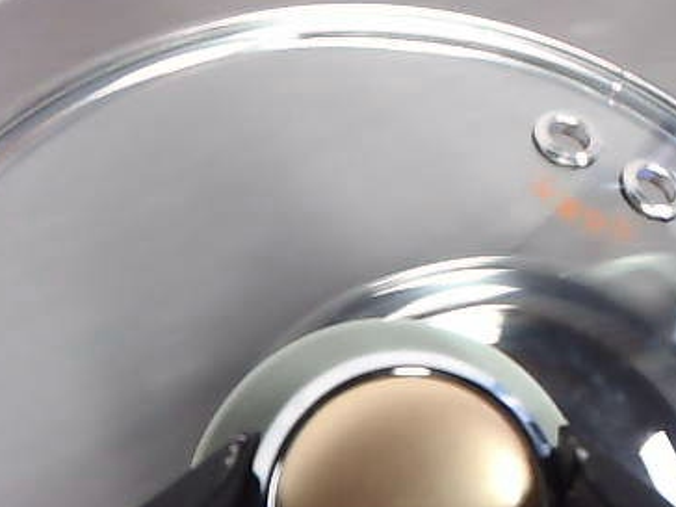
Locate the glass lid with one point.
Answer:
[132, 324]

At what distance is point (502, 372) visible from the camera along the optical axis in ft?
0.397

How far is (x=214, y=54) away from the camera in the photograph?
202mm

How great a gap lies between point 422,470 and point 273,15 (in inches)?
5.14

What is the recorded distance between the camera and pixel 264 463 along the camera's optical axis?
0.116 metres

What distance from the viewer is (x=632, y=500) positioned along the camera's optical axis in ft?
0.328

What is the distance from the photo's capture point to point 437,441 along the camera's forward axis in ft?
0.360

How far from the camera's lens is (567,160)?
0.211 m

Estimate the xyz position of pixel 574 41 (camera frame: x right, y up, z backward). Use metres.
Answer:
(0.176, 0.158, -0.625)

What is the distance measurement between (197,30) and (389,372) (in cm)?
11.8

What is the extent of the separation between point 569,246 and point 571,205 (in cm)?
1.1

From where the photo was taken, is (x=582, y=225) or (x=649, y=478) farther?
(x=582, y=225)

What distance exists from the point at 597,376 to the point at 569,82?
7.4cm

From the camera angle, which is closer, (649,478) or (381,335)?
(381,335)

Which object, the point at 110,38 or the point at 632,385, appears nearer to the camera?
the point at 632,385

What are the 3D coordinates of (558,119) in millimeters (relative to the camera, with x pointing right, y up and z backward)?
(56, 34, -211)

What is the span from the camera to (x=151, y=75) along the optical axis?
0.199m

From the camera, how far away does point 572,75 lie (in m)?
0.208
